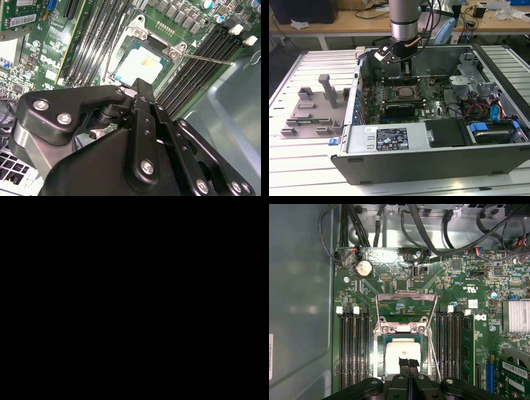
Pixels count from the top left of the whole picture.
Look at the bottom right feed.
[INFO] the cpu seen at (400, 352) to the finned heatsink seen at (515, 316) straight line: 6 inches
